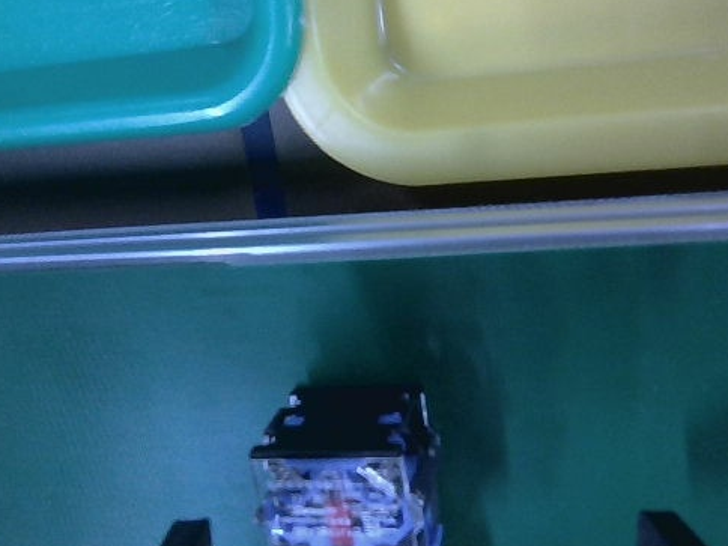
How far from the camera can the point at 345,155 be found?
0.180 meters

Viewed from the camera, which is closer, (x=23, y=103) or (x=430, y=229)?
(x=430, y=229)

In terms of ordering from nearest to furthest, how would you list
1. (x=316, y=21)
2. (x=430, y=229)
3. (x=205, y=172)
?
1. (x=430, y=229)
2. (x=316, y=21)
3. (x=205, y=172)

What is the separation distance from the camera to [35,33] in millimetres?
214

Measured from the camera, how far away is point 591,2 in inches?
7.17

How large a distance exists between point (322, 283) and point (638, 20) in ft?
0.362

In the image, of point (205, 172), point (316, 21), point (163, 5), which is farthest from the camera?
point (205, 172)

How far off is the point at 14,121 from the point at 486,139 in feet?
0.435

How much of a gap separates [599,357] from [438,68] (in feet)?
0.296

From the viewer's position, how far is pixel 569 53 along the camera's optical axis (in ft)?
0.615

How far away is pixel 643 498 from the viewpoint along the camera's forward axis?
0.625ft

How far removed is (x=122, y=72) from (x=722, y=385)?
0.189 metres

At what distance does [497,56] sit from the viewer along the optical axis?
0.191 m

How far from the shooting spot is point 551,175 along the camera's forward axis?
0.564 ft

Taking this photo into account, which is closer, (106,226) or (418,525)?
(418,525)

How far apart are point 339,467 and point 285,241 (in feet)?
0.197

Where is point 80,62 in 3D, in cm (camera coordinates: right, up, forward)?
(-8.6, 6.4, 21.4)

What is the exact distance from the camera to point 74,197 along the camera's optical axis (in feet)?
0.780

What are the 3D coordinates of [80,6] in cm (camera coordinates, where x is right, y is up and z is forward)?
(-8.4, 7.9, 20.8)

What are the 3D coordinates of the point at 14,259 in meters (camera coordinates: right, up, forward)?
(-0.085, 0.003, 0.171)

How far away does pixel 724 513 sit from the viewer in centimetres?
19.2

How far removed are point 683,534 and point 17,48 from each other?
22.3cm
